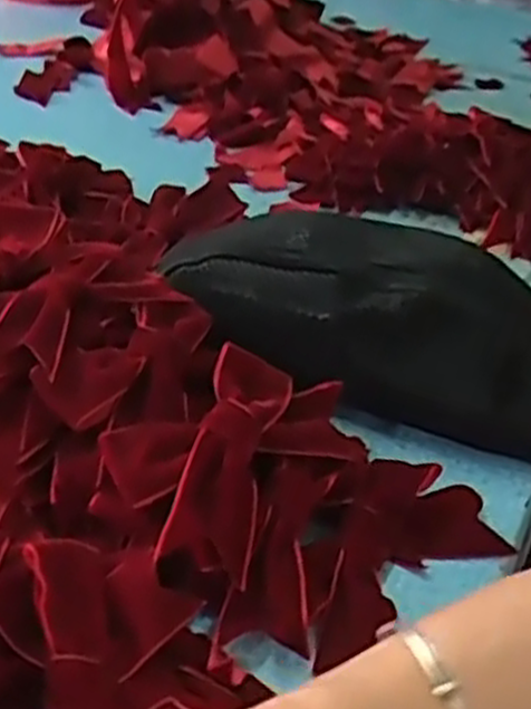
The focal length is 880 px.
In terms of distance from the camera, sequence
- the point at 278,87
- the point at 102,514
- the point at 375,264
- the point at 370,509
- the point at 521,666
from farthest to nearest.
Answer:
the point at 278,87 → the point at 375,264 → the point at 370,509 → the point at 102,514 → the point at 521,666

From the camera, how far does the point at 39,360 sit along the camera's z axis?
413 millimetres

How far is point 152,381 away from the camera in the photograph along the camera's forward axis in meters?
0.422

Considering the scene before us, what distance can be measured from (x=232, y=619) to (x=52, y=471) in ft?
0.341

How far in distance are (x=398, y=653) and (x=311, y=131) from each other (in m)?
0.604

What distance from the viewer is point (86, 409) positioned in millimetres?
399

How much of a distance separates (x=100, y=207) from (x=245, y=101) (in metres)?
0.260

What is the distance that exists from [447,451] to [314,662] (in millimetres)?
168

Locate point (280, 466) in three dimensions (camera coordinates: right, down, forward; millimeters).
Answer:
(7, 53, 423)

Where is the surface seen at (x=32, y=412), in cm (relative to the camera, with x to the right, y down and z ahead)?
(-10.7, 2.7, 40.3)

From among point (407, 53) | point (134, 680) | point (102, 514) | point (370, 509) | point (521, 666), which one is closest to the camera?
point (521, 666)

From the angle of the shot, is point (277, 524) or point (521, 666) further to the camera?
point (277, 524)

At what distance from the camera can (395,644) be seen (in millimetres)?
306

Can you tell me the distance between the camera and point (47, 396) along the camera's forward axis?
0.404 m

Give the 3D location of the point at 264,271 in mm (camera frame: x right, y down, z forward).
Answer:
(0, -48, 509)

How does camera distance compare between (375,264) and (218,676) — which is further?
(375,264)

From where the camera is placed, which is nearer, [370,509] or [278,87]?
[370,509]

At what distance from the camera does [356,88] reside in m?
0.936

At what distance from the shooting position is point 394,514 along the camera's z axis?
43.3 centimetres

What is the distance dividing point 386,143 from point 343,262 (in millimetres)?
268

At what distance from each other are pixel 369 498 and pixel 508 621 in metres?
0.125

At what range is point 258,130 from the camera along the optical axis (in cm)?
81.5

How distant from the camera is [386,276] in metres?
0.507
